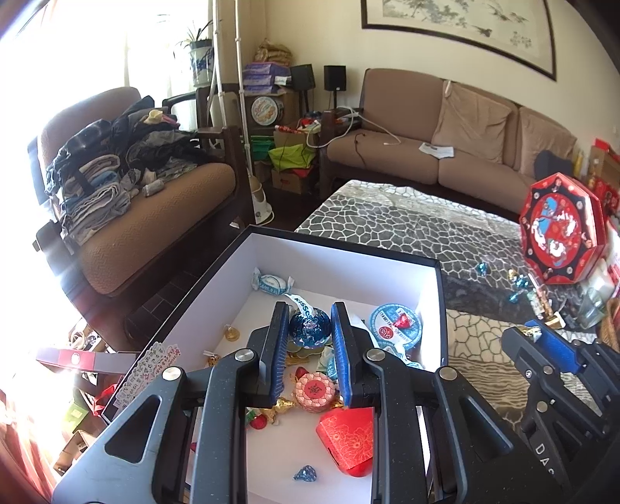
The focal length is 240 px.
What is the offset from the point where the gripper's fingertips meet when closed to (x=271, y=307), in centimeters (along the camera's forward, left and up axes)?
(24.5, 5.9, -5.8)

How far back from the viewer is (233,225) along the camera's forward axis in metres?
1.11

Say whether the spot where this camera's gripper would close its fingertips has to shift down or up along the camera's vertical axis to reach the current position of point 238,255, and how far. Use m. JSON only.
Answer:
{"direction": "up", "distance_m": 0.027}

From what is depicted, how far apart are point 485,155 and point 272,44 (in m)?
1.81

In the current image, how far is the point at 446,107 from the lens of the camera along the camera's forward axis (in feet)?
3.84

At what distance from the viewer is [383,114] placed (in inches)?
56.58

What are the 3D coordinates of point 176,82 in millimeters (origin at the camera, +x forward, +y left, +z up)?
(999, 779, 988)

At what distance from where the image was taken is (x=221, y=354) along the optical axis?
0.30 metres

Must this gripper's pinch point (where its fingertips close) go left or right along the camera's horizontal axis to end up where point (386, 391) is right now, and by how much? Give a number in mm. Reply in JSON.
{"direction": "right", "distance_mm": 23}

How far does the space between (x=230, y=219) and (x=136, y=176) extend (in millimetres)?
451

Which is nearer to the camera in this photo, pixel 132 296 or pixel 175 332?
pixel 175 332

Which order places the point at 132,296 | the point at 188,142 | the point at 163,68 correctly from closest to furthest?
the point at 132,296
the point at 188,142
the point at 163,68

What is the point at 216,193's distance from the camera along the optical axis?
2.806ft

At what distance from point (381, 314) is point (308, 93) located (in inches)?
78.12

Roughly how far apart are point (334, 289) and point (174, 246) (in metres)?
0.60

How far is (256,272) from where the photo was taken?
395 millimetres

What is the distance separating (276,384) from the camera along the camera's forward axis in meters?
0.07

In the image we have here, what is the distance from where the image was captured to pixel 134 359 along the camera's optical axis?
261 millimetres

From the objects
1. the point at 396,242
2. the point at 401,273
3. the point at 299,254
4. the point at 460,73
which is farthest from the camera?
the point at 460,73

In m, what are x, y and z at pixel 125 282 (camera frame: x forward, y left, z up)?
(0.558, 0.547, -0.099)

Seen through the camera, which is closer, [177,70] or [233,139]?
[233,139]

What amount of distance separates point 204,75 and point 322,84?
105.2cm

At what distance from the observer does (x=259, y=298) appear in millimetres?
390

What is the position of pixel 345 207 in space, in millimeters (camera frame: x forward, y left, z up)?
(635, -100, 114)

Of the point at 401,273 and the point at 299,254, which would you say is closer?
the point at 401,273

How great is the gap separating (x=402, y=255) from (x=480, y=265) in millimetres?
278

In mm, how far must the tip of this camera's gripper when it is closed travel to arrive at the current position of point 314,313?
26
